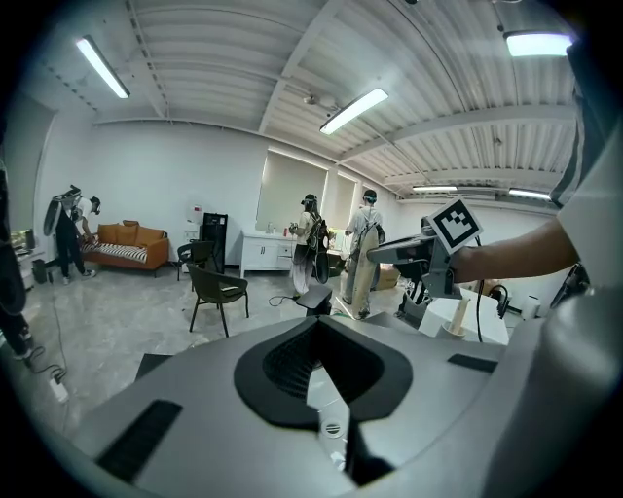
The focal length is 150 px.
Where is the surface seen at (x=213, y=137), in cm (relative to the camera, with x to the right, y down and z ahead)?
(-182.4, -198.8, 202.8)

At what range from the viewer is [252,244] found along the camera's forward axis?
238.7 centimetres

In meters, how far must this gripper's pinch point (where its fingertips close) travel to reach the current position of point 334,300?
2.290

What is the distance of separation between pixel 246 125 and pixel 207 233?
6.783 feet

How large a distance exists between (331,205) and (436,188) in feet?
8.895

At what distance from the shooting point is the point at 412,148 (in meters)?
2.228

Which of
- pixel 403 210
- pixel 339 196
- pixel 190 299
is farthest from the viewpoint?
pixel 403 210

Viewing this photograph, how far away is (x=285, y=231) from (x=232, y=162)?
169.7 cm

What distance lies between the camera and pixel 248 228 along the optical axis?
274.4 cm

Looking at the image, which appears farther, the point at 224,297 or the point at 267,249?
the point at 267,249

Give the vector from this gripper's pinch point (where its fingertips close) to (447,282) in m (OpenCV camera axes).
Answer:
(0.205, 0.005, 0.073)

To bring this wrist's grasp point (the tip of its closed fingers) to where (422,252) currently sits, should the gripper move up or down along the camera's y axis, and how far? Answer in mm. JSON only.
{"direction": "up", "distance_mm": 43}

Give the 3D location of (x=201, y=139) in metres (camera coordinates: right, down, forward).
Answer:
(-2.006, -1.922, 1.929)

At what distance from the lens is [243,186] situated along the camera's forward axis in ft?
8.340

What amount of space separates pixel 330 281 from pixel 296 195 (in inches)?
79.65

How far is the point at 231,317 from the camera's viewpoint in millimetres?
1369

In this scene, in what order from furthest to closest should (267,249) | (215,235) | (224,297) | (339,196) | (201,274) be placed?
(339,196) → (267,249) → (215,235) → (224,297) → (201,274)

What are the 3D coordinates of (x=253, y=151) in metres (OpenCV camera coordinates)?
(-1.164, -1.852, 2.475)

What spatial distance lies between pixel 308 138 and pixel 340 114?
1.404 metres

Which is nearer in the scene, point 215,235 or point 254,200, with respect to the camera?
point 215,235

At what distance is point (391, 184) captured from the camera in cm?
384.6

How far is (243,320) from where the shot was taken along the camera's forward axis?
1380 mm

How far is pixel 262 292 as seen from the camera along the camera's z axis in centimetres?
206.4

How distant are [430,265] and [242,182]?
3.036 metres

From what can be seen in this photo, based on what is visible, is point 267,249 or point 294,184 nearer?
point 267,249

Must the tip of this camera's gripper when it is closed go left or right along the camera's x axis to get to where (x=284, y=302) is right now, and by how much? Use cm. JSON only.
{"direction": "left", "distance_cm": 39.8}

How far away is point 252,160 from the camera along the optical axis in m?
2.506
